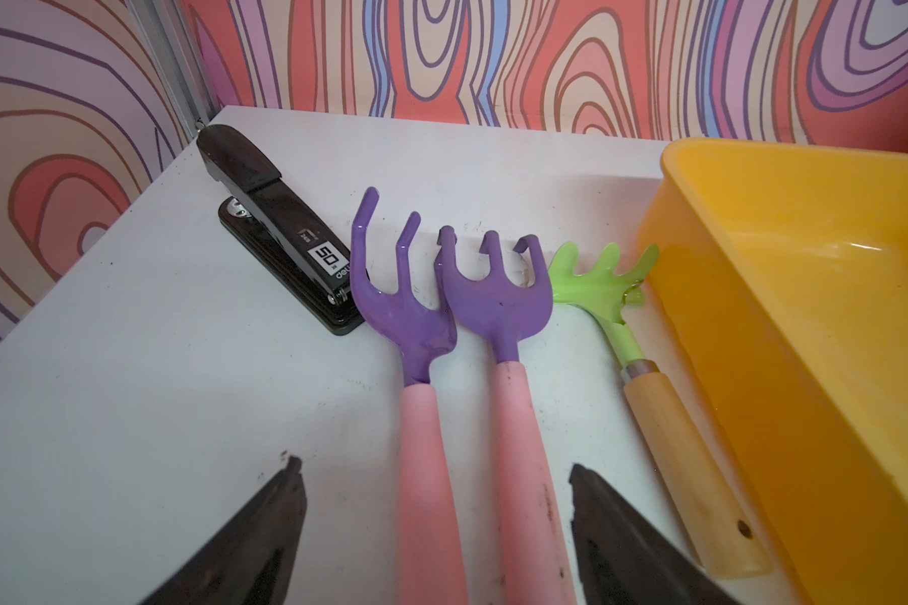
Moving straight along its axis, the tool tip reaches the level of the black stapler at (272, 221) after 130 millimeters.
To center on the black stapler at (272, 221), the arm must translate left.
